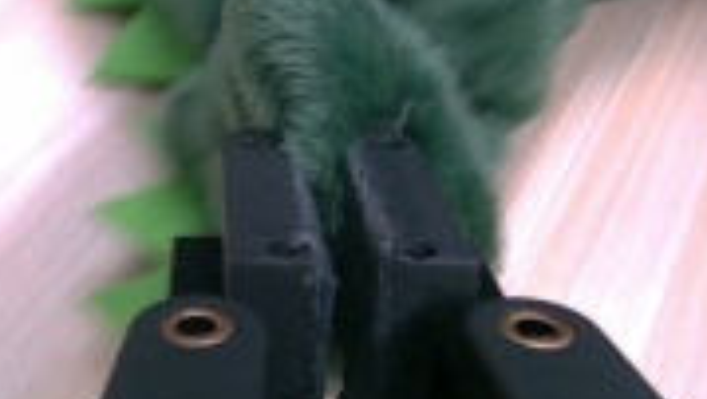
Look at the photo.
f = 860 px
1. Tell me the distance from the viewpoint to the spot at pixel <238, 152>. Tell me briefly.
Looks like 0.094 m.
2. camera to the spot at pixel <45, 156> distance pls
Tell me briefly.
About 0.165 m.
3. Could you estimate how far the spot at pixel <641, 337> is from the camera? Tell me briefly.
Maybe 0.202 m.
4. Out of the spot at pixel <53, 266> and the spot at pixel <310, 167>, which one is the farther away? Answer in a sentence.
The spot at pixel <53, 266>, it's more distant.
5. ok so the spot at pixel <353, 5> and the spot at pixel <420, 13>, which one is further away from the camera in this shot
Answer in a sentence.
The spot at pixel <420, 13> is further away.
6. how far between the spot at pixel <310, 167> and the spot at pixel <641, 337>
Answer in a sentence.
I'd say 0.129 m.
